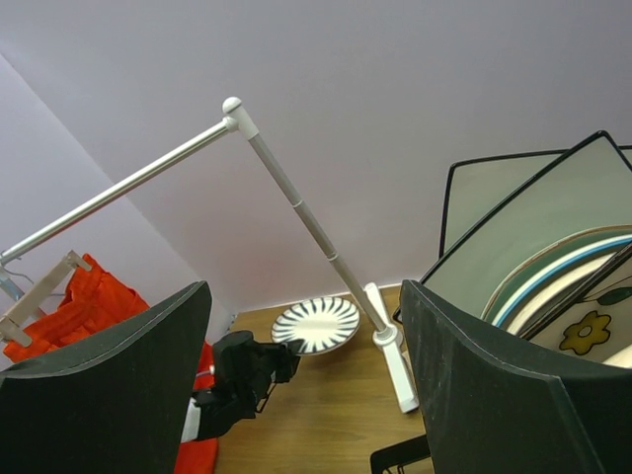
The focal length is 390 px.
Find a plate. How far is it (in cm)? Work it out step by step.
Pixel: (326, 323)
Edge pixels: (272, 331), (359, 321)
Apparent size = sqrt((359 - 272)**2 + (331 - 321)**2) = 88 px
True size ~ 19.7 cm
Depth = focal length * true size / apparent size = 390 * 19.7 / 88 = 87.3 cm
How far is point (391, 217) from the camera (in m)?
0.862
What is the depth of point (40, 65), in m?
0.882
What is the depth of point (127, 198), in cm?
105.5
